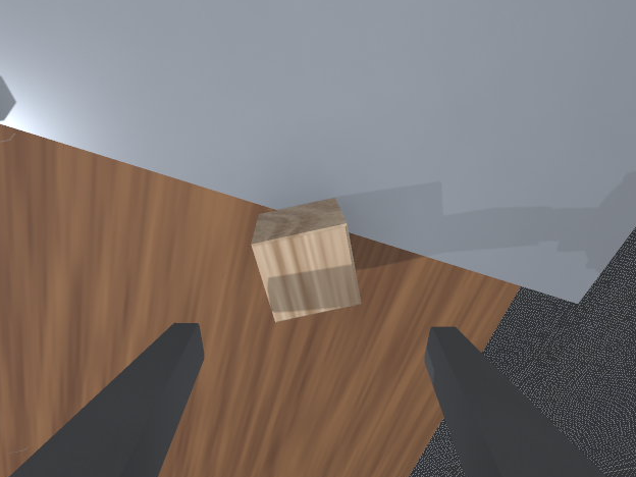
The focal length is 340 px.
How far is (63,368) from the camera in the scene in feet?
0.59

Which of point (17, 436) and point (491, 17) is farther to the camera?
point (17, 436)

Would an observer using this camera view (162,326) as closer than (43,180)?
No

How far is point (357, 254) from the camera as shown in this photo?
0.17 meters

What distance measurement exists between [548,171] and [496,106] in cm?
4.2

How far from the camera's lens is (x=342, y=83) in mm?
136

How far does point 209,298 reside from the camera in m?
0.17

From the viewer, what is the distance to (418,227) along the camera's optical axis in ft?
0.54

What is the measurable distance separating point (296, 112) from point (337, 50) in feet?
0.09

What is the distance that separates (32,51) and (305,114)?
102mm

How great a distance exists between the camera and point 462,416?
0.08m

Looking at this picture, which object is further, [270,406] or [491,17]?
[270,406]

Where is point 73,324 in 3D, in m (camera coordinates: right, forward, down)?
(-0.123, 0.170, 0.043)

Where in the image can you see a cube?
(306, 260)

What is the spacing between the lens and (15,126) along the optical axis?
133mm

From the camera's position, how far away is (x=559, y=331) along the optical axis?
110.8 cm

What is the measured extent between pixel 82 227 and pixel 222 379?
4.22 inches

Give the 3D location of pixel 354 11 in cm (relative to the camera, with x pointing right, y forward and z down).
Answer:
(1.4, 12.7, -8.5)
